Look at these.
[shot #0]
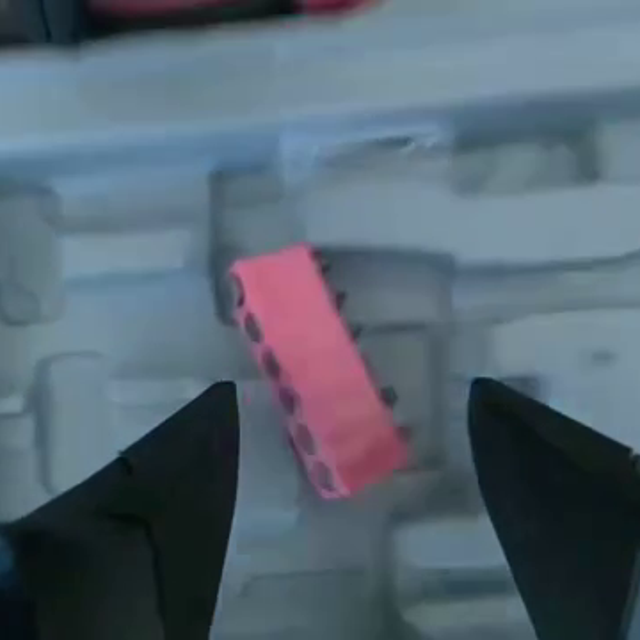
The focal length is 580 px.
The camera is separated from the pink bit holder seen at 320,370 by 4.3 inches.
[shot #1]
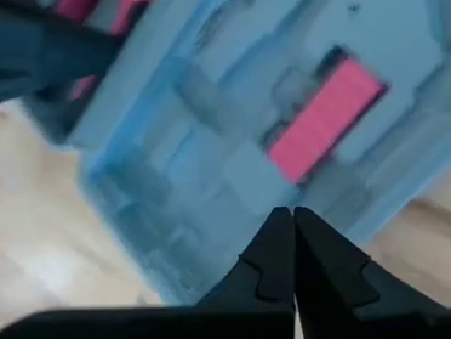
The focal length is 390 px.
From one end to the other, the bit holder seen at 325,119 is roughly 2.0 inches.
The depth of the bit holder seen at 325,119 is 6.1 inches.
